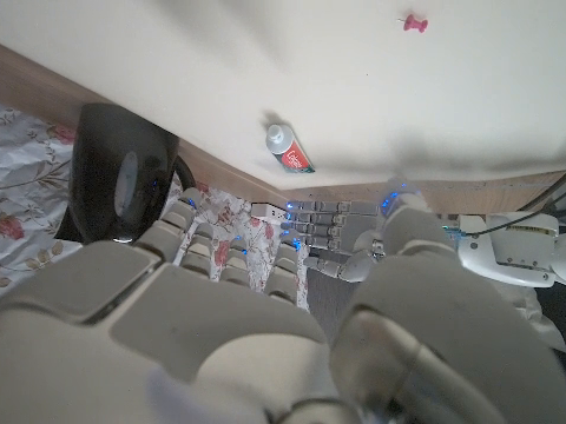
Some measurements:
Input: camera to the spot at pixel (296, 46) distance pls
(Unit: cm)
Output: 23.4 centimetres or so.
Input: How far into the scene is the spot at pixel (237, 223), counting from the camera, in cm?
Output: I'd estimate 87.6 centimetres.
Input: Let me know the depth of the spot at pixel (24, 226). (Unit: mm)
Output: 440 millimetres, roughly.
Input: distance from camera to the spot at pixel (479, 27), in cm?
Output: The depth is 20.9 centimetres.
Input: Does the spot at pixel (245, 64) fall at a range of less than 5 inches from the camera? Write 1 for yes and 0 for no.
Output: 0
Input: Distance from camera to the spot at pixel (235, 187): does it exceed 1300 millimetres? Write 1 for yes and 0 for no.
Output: 0
